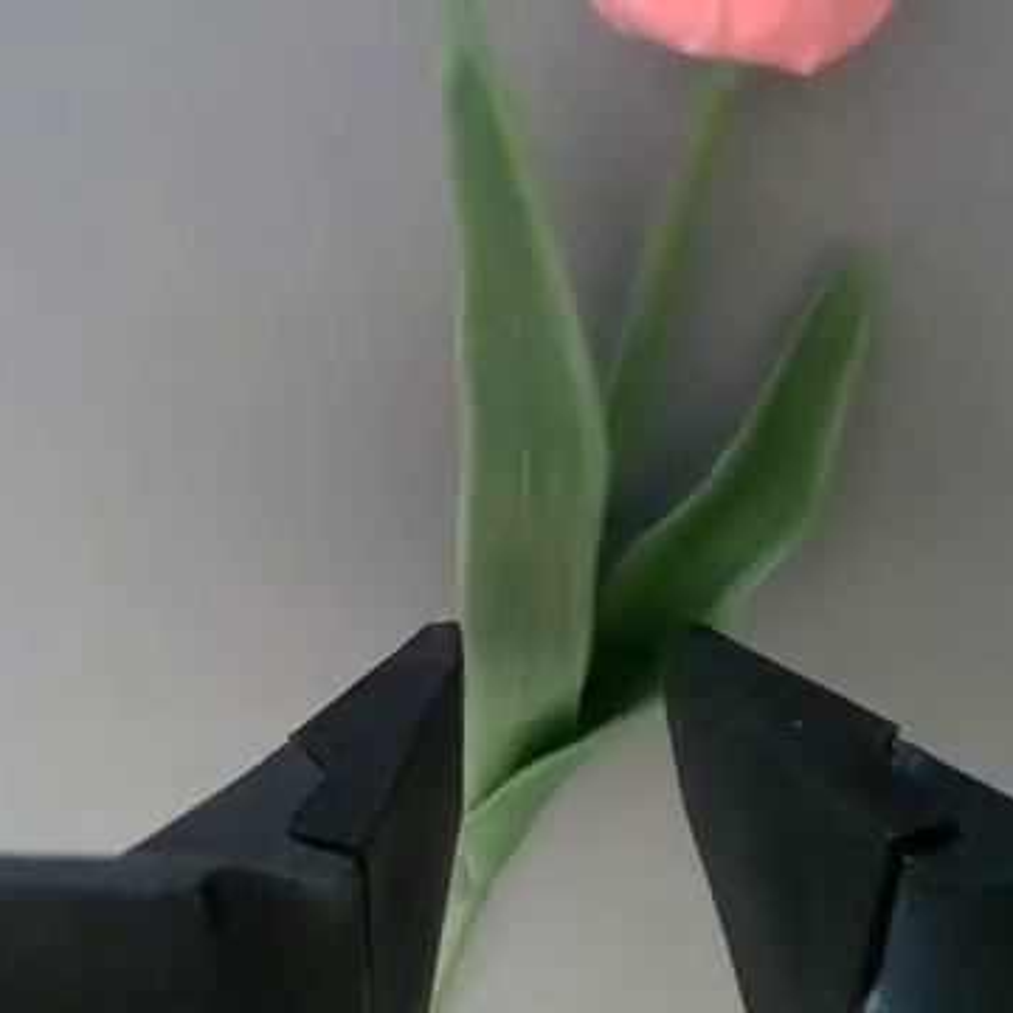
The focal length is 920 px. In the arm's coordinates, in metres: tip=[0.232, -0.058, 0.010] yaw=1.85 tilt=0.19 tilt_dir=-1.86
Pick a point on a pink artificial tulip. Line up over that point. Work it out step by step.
Pink artificial tulip: pixel (555, 550)
Where the gripper would land: (582, 654)
Error right in the image ~ -0.003 m
Error up in the image ~ 0.014 m
Image right, in the arm's axes = (cos(yaw), sin(yaw)) = (cos(1.85), sin(1.85)) = (-0.276, 0.961)
Image up, in the arm's axes = (-sin(yaw), cos(yaw)) = (-0.961, -0.276)
Move = error right * image right + error up * image up = -0.003 * (-0.276, 0.961) + 0.014 * (-0.961, -0.276) = (-0.013, -0.007) m
Goal = tip + move = (0.232, -0.058) + (-0.013, -0.007) = (0.219, -0.065) m
Distance to move = sqrt((-0.013)**2 + (-0.007)**2) = 0.015 m
Lined up already (within 0.02 m)? 0.015 < 0.02, so yes
